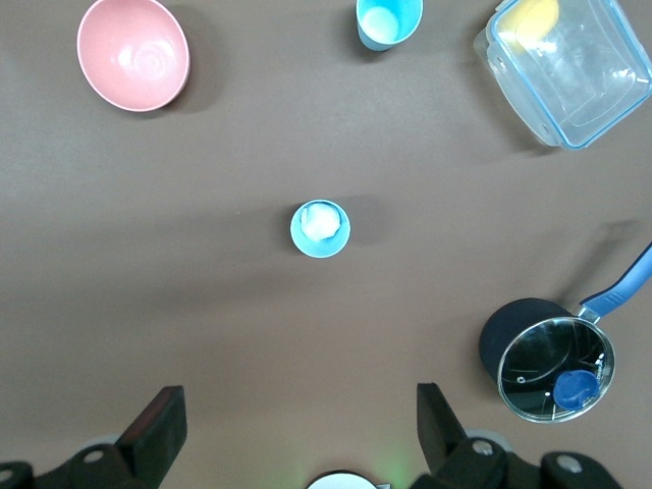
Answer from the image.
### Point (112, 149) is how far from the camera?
56.4 centimeters

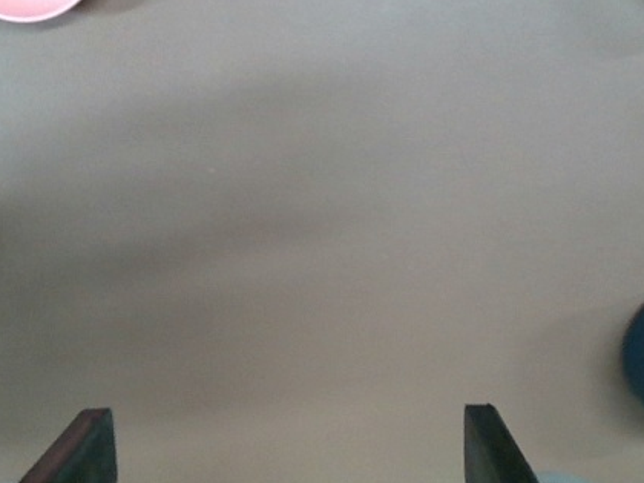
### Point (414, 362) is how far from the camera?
60.4 centimeters

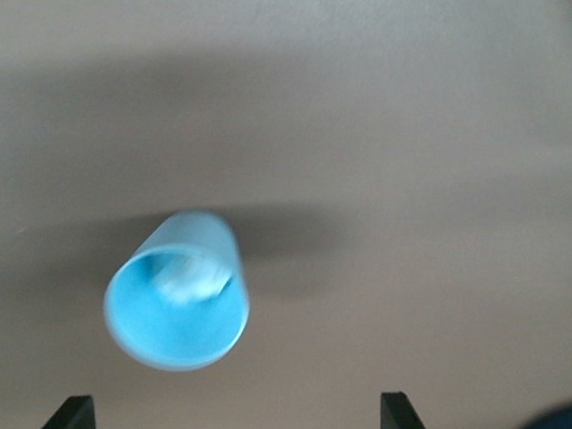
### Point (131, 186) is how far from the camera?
32.2 centimeters

